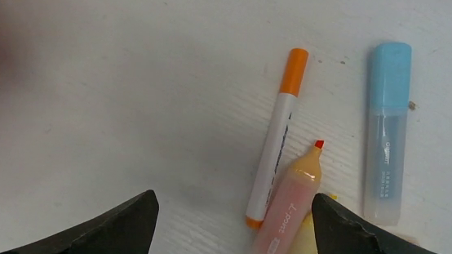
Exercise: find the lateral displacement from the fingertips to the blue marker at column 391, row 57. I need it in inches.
3.8 right
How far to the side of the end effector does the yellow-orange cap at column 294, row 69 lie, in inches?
1.4 right
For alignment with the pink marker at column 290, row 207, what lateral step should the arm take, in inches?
1.3 right
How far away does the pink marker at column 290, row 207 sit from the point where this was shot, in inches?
8.3
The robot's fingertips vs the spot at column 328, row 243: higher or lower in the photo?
higher
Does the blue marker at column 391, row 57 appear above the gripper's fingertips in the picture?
yes
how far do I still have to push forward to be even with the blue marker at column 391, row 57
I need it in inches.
3.8
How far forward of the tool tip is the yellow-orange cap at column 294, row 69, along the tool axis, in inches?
3.9
